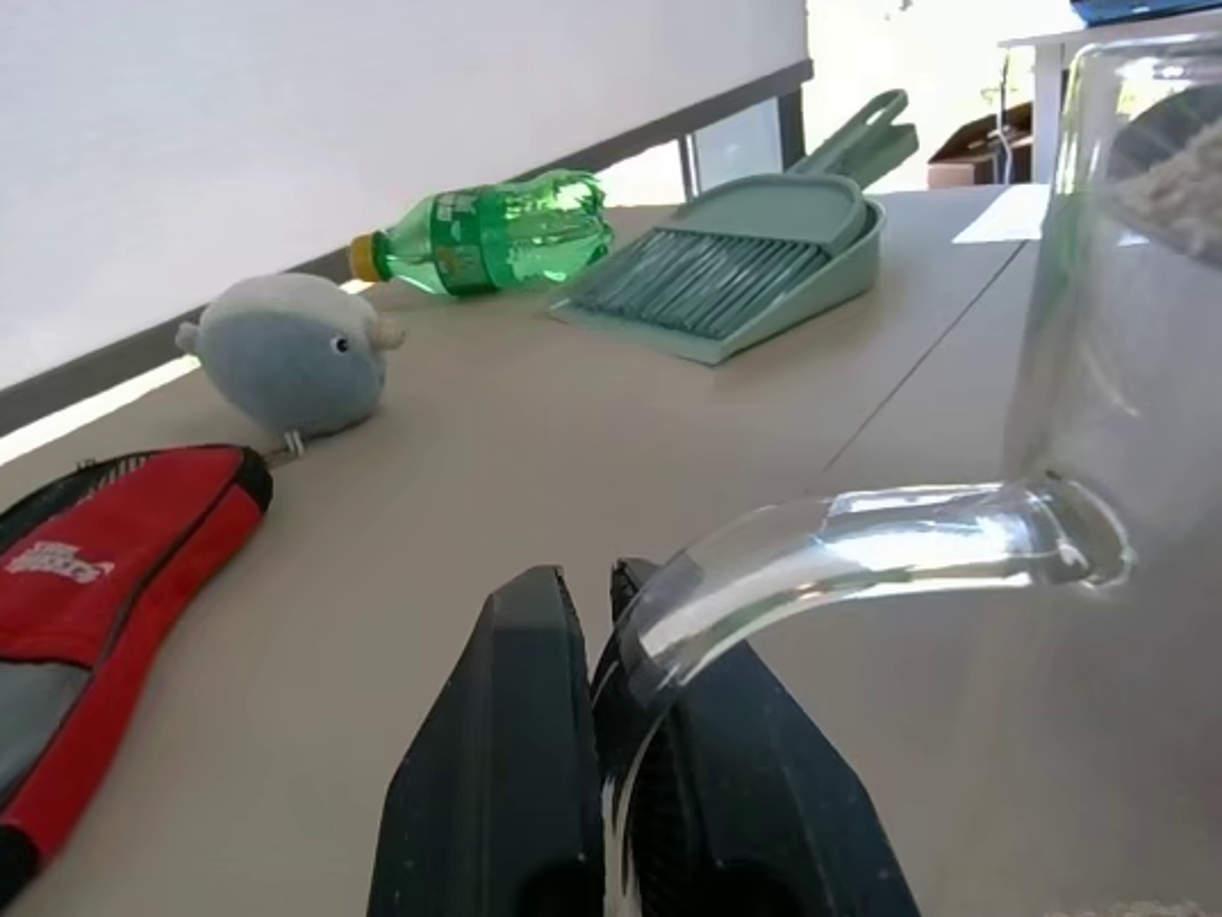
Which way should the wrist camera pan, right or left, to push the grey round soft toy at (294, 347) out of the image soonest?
right
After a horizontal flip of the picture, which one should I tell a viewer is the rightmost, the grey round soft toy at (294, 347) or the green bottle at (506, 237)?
the grey round soft toy
